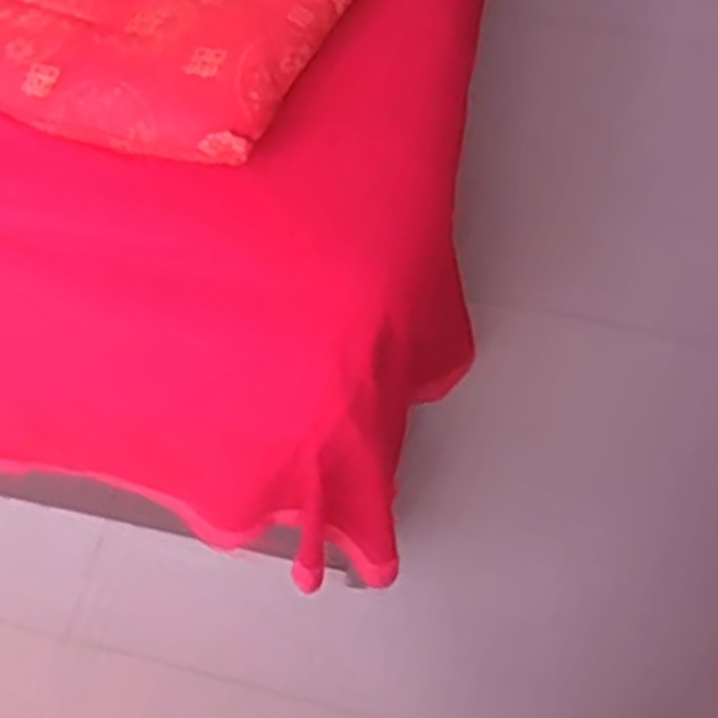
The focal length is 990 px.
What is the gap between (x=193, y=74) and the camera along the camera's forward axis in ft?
2.886

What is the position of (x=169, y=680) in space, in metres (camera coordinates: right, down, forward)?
(-0.237, 0.401, 1.239)

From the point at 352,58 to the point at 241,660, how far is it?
0.736 metres

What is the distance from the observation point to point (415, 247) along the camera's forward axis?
3.433 ft

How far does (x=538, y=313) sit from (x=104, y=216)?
0.701 metres

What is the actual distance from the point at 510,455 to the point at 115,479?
589 mm

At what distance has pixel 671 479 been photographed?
4.637 ft

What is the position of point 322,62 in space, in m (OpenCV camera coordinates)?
(-0.036, -0.295, 0.964)

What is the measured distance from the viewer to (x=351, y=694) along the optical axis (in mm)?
1242

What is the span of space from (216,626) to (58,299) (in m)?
0.532

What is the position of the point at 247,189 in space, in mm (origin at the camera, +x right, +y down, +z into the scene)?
(-103, -158, 903)

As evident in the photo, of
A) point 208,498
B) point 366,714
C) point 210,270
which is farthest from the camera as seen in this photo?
point 366,714

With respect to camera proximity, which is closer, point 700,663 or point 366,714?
point 366,714

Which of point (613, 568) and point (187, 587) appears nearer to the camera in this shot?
point (187, 587)

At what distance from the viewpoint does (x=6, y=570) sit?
1.261 m

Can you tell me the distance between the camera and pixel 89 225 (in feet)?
2.959

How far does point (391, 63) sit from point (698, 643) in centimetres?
92.0

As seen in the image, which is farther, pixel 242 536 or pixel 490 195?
pixel 490 195

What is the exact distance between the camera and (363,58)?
100.1cm

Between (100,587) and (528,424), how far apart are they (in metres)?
0.609

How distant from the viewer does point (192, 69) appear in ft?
2.893

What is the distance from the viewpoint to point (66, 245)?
908 millimetres

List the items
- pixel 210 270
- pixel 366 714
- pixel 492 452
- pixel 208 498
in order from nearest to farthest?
pixel 210 270 < pixel 208 498 < pixel 366 714 < pixel 492 452
